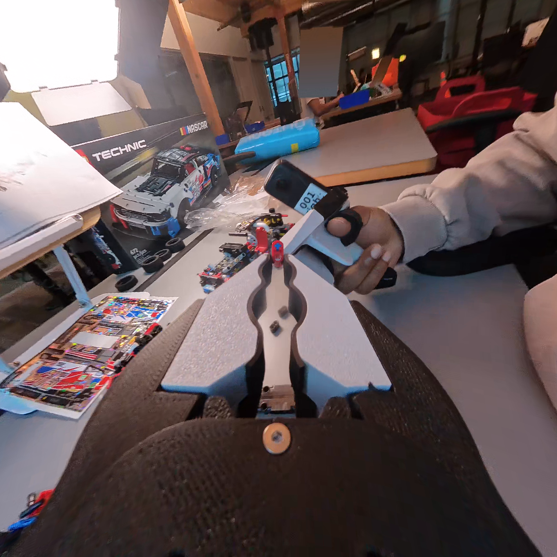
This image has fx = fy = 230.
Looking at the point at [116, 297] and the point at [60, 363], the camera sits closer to the point at [60, 363].
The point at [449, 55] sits 4223mm from the camera.
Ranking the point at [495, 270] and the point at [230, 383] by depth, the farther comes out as the point at [495, 270].
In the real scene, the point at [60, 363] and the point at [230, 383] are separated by 415mm, point to point.
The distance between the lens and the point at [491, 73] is 3218mm.
